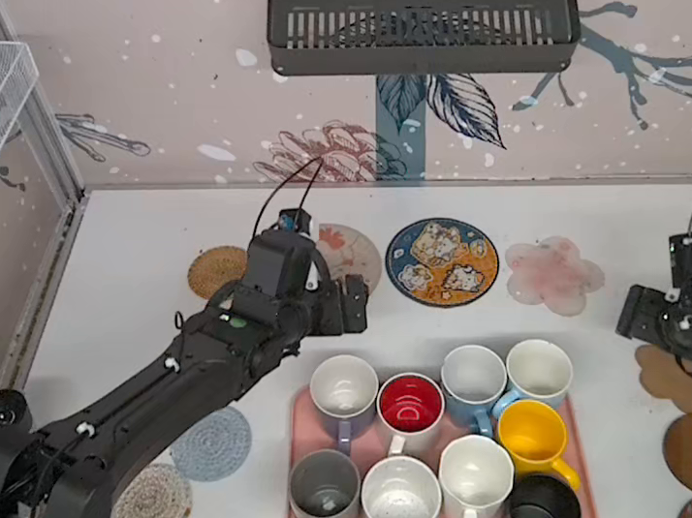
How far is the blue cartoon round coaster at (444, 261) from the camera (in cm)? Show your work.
Actual size ≈ 18.3 cm
Opposite edges: (387, 261), (501, 261)
Apparent size = 501 − 387 = 114 px
Focal length ≈ 700 px
Depth = focal length × actual size / apparent size = 700 × 18.3 / 114 = 112.4 cm
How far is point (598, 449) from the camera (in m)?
0.919
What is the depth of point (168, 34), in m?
1.064
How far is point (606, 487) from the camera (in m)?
0.895
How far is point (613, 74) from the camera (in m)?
1.121
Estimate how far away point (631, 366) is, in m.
0.992
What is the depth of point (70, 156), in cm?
122.4
